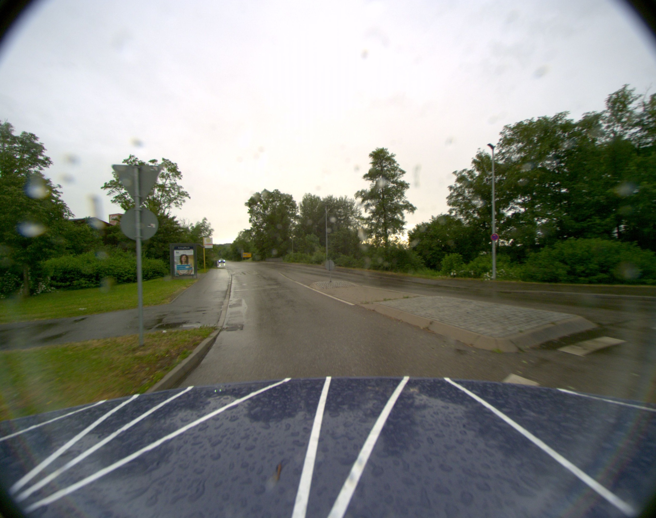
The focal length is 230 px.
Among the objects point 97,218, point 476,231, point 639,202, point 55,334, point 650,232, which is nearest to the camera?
point 55,334

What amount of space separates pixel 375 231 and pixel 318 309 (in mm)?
14949

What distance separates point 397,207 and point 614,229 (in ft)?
45.0

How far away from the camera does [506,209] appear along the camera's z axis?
763 inches

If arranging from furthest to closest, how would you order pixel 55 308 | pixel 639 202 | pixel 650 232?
1. pixel 650 232
2. pixel 639 202
3. pixel 55 308

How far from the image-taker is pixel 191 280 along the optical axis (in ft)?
51.7

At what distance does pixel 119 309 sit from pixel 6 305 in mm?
6331

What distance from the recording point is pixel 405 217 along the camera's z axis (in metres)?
21.7

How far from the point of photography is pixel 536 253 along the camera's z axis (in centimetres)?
1533

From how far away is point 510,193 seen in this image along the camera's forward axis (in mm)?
17551

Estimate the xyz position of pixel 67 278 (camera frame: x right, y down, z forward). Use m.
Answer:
(-15.74, 1.02, 13.87)

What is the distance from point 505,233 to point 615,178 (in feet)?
18.3

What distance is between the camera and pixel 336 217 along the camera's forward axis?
5386 cm

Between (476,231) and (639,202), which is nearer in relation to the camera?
(639,202)

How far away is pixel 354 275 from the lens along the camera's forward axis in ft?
66.5

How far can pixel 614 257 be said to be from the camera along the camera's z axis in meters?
10.5

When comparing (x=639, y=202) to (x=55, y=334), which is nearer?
(x=55, y=334)

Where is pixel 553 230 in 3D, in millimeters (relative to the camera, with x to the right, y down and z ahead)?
(13052, -1833, 13419)

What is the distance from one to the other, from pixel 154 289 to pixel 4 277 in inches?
233

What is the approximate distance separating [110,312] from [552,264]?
19.3 m

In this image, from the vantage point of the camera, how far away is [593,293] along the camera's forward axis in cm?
884

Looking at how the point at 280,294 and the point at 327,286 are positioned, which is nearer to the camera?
the point at 280,294

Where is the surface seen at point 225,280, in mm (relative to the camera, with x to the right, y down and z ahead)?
(-7195, 1346, 16038)
